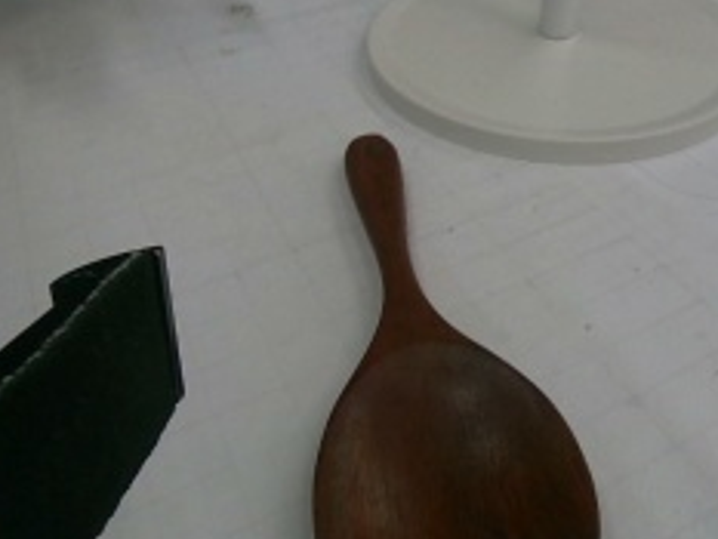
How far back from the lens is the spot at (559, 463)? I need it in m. 0.174
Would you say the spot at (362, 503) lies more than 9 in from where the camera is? No
